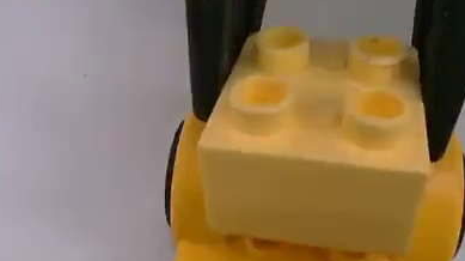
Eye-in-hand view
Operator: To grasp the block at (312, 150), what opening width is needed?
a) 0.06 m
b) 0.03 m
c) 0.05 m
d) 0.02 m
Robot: b
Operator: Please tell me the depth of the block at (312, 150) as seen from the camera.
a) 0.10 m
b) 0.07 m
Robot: b
